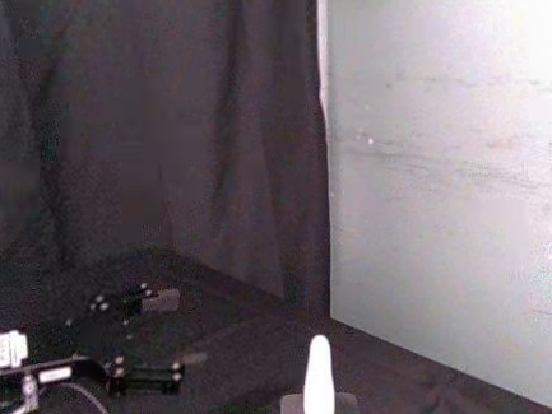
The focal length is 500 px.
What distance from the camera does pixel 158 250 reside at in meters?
0.921

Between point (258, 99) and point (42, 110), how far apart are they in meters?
0.355

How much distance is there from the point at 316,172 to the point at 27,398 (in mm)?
677

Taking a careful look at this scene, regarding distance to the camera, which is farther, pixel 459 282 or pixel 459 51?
pixel 459 282

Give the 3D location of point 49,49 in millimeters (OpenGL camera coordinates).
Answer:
(-327, 228, -732)

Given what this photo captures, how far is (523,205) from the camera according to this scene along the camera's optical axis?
28.95 inches

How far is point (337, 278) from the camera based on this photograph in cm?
103.0

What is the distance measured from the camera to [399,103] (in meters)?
0.844

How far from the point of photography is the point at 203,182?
0.924m

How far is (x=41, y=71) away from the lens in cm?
73.4

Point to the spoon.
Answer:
(316, 390)

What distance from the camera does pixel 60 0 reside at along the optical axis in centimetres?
72.4

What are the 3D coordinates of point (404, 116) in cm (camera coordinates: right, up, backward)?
(21.6, 15.1, -84.2)

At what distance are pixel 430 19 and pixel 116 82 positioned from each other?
498 millimetres

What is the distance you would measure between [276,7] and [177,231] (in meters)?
0.434

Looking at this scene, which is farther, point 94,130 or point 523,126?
point 94,130

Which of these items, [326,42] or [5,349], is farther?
[326,42]

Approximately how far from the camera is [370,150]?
0.907 m
